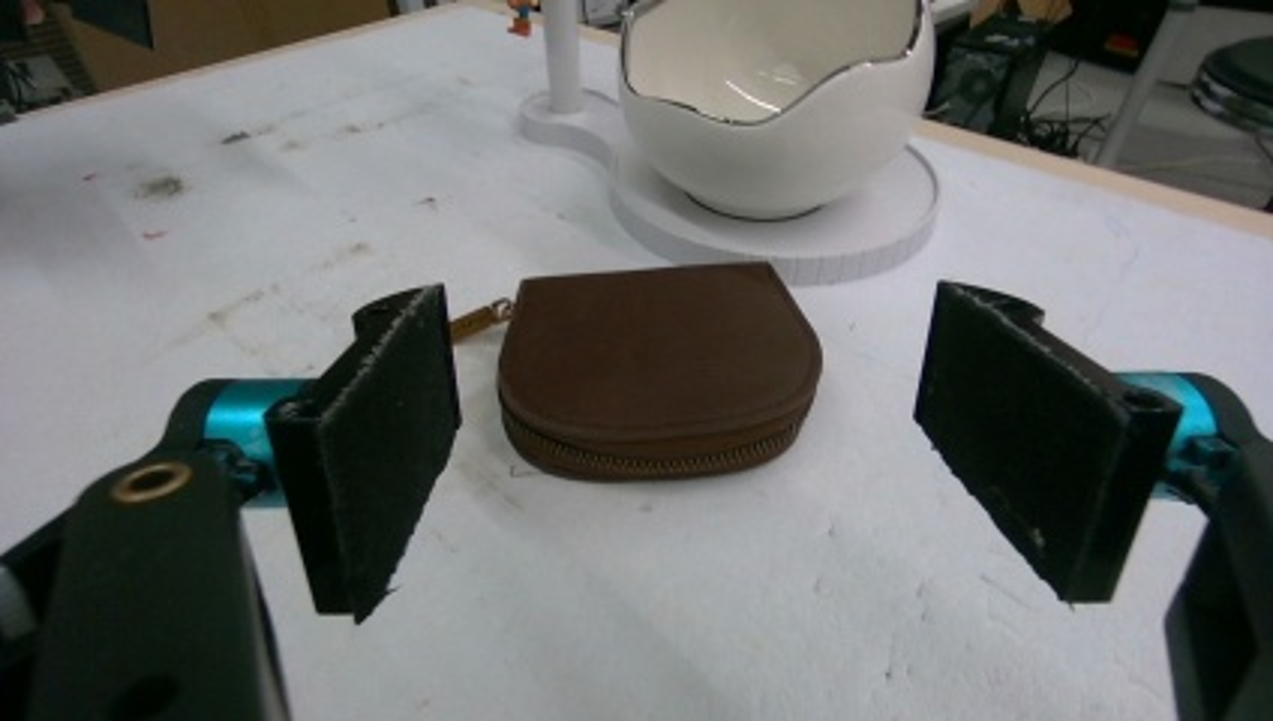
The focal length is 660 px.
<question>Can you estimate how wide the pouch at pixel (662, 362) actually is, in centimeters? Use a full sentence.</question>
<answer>In reality, the pouch at pixel (662, 362) is 10.3 cm wide.</answer>
